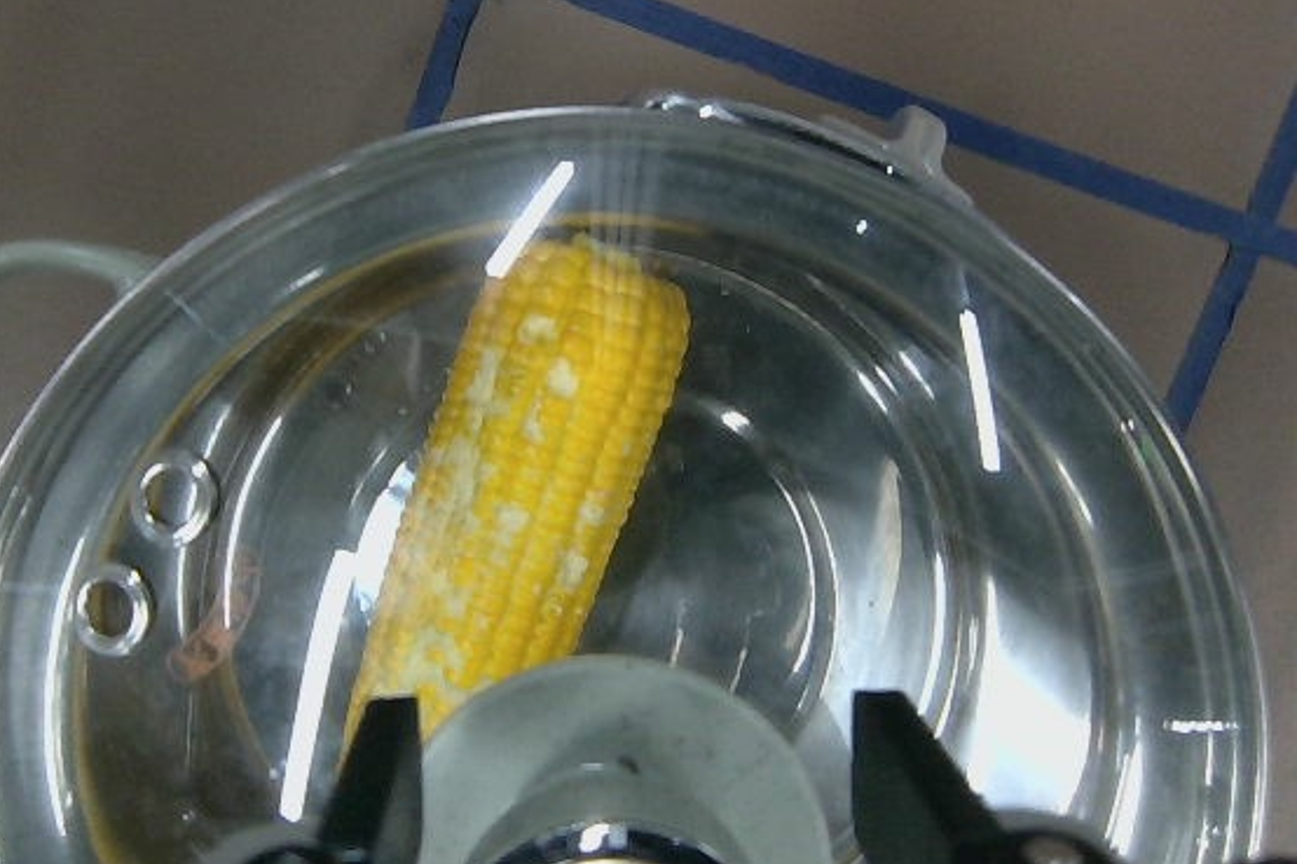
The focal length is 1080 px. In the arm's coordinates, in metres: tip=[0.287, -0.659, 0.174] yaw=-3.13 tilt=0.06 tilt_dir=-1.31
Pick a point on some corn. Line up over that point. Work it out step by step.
Corn: pixel (572, 352)
Where the gripper would land: (635, 750)
Gap right in the picture ≈ -0.008 m
Gap up in the picture ≈ 0.057 m
Picture right, in the arm's axes = (cos(yaw), sin(yaw)) = (cos(-3.13), sin(-3.13)) = (-1.000, -0.012)
Picture up, in the arm's axes = (-sin(yaw), cos(yaw)) = (0.012, -1.000)
Move = gap right × picture right + gap up × picture up = -0.008 × (-1.000, -0.012) + 0.057 × (0.012, -1.000) = (0.009, -0.057) m
Target = tip + move = (0.287, -0.659) + (0.009, -0.057) = (0.296, -0.716) m
Distance to move = √(0.009² + (-0.057)²) = 0.058 m
Already lined up (within 0.02 m)? 0.058 ≥ 0.02, so no
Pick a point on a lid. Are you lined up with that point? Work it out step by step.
Lid: pixel (914, 485)
Where the gripper would land: (635, 750)
Gap right in the picture ≈ 0.074 m
Gap up in the picture ≈ 0.021 m
Picture right, in the arm's axes = (cos(yaw), sin(yaw)) = (cos(-3.13), sin(-3.13)) = (-1.000, -0.012)
Picture up, in the arm's axes = (-sin(yaw), cos(yaw)) = (0.012, -1.000)
Move = gap right × picture right + gap up × picture up = 0.074 × (-1.000, -0.012) + 0.021 × (0.012, -1.000) = (-0.074, -0.022) m
Target = tip + move = (0.287, -0.659) + (-0.074, -0.022) = (0.213, -0.681) m
Distance to move = √((-0.074)² + (-0.022)²) = 0.077 m
Lined up (within 0.02 m)? 0.077 ≥ 0.02, so no
